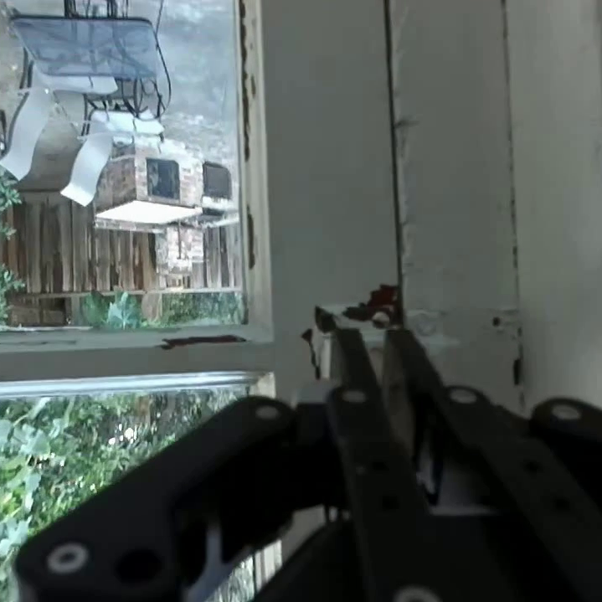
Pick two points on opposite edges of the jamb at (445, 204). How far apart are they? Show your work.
Physical span ≈ 4.3 cm
Edge pixels: (399, 207), (511, 201)
Apparent span = √((511 − 399)² + (207 − 201)²) = 112 px
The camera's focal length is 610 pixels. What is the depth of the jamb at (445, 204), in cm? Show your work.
Depth = focal length × physical span / apparent span = 610 × 4.3 / 112 = 23.4 cm
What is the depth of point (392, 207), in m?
0.22
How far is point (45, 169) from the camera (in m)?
4.86
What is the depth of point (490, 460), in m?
0.10
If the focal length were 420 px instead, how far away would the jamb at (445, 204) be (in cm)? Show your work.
Depth = focal length × physical span / apparent span = 420 × 4.3 / 112 = 16.1 cm
